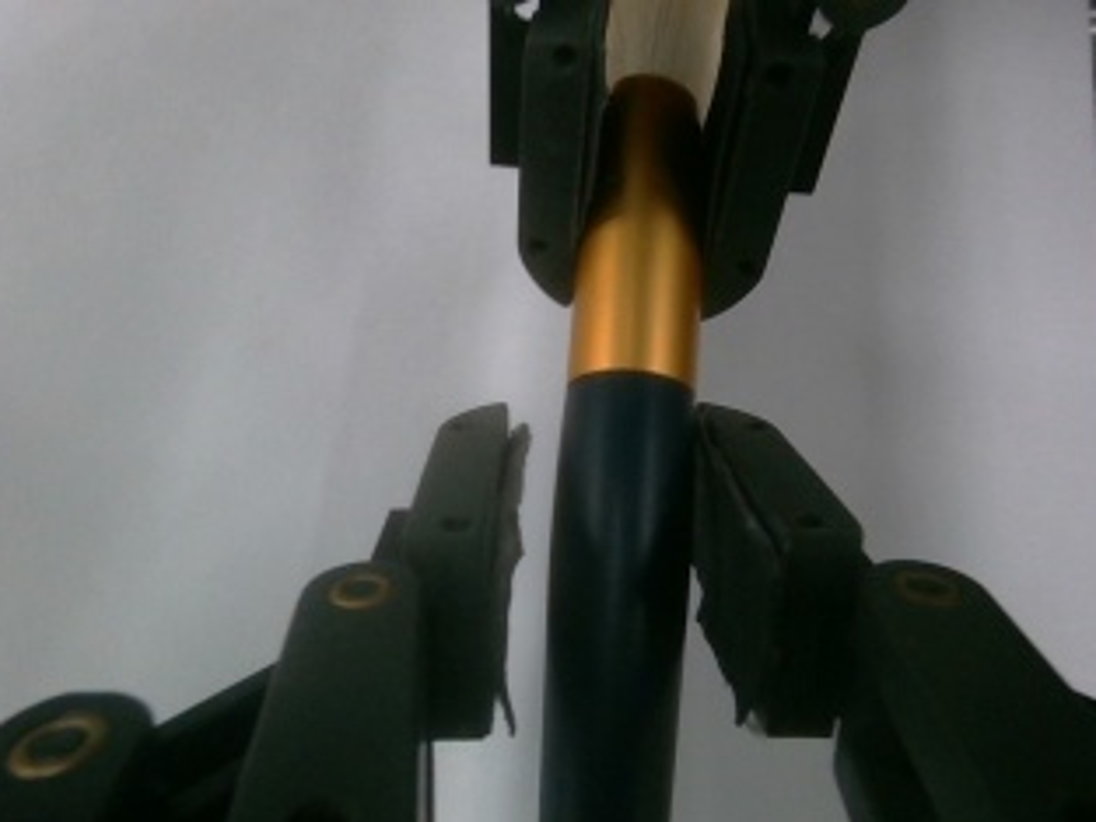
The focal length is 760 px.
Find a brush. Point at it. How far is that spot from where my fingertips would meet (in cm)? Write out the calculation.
Where the fingertips would meet: pixel (594, 469), depth ≈ 11.4 cm
Brush: pixel (618, 547), depth ≈ 8.1 cm
Forward = object depth - fingertip depth = 8.1 - 11.4 = -3.3 cm
Right of the fingertips ≈ 0.0 cm
Down from the fingertips ≈ 0.6 cm
Straight-line distance = sqrt(forward^2 + right^2 + down^2) = sqrt((-3.3)^2 + 0.0^2 + 0.6^2) = 3.4 cm
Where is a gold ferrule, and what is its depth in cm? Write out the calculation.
Position in the image: (639, 271)
Edge pixels: (587, 225), (695, 234)
Size in the image = sqrt((695 - 587)^2 + (234 - 225)^2) = 108 px
Real size ≈ 1.5 cm
Distance = focal length * real size / size in the image = 760 * 1.5 / 108 = 10.6 cm
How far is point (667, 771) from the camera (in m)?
0.081
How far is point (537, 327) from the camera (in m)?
0.177
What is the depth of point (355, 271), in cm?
17.9
